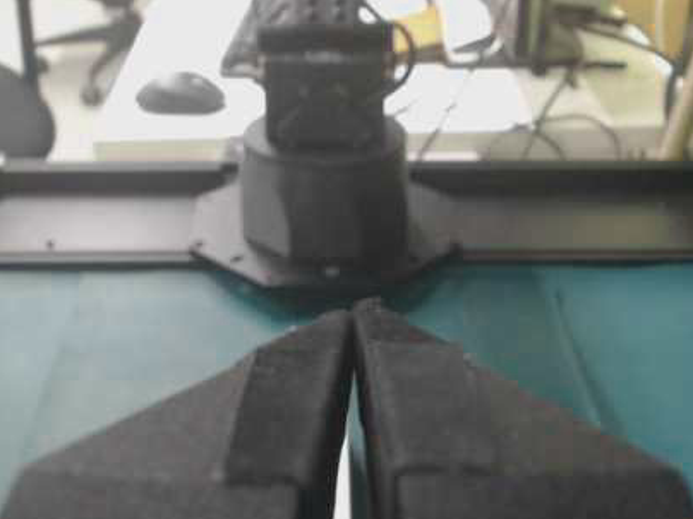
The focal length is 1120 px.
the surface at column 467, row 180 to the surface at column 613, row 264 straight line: 0.133 m.
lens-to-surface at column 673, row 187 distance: 0.714 m.
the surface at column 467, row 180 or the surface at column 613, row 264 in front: The surface at column 613, row 264.
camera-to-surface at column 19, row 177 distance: 0.703 m.
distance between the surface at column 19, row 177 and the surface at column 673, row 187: 0.413 m.
